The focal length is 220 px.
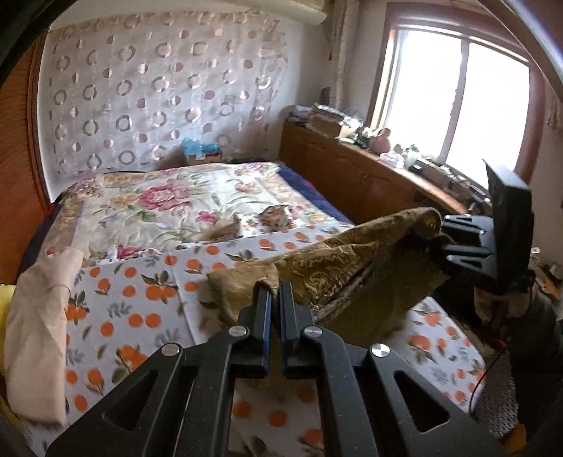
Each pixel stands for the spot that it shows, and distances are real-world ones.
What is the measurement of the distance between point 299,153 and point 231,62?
104.0 centimetres

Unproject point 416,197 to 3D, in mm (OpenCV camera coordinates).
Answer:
(836, -238, 1090)

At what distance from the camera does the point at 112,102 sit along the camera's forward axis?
1.064m

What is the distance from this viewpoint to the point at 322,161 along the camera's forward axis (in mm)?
1667

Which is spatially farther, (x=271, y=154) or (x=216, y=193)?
(x=271, y=154)

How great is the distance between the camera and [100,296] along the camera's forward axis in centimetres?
20.8

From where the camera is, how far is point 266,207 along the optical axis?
90.1 cm

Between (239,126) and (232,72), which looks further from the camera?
(239,126)

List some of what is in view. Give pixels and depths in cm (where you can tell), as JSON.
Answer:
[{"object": "small olive-gold patterned garment", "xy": [338, 267], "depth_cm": 14.4}, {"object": "folded pale pink cloth", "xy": [38, 330]}, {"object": "floral quilt", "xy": [168, 200], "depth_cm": 86.4}, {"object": "cluttered wooden cabinet", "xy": [355, 168], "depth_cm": 141.3}, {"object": "orange-print sheet", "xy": [136, 299], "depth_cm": 22.3}]

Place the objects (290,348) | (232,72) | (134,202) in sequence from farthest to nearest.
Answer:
(232,72) > (134,202) > (290,348)

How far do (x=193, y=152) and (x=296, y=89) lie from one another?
118.1 centimetres

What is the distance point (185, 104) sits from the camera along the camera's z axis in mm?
1421

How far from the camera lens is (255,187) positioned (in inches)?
42.70

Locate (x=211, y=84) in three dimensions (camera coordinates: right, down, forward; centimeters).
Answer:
(-52.2, -124.9, 140.8)

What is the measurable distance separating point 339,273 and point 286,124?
212.0 centimetres

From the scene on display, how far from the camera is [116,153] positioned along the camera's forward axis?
133.0cm

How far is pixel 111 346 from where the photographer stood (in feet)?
0.544

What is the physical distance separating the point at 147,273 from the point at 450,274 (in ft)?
1.151
